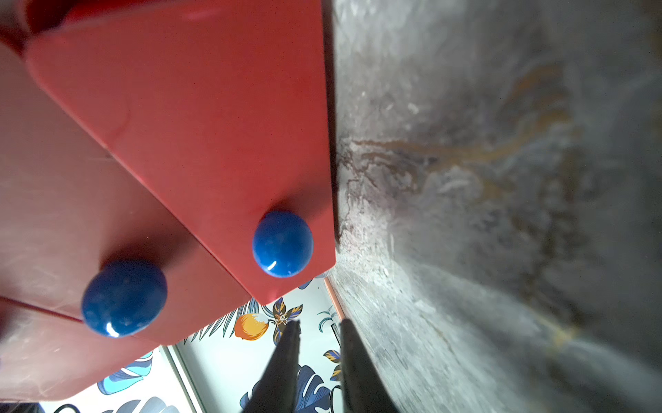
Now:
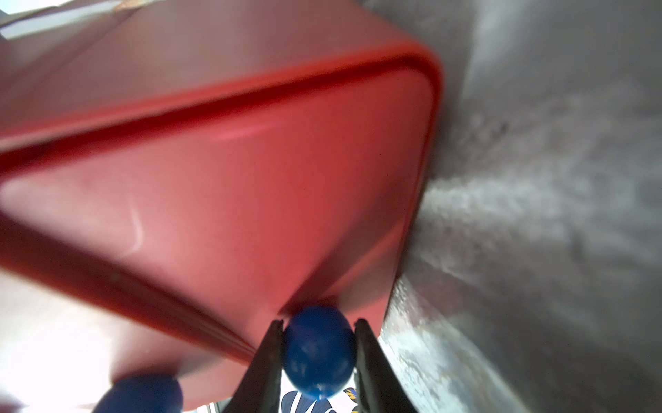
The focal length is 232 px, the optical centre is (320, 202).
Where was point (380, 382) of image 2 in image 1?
on the gripper
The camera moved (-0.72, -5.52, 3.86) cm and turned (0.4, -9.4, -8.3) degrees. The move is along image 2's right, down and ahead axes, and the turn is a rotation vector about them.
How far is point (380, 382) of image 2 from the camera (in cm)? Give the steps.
Same point in image 1: it moves with the camera, so can't triangulate
Depth: about 6.5 cm
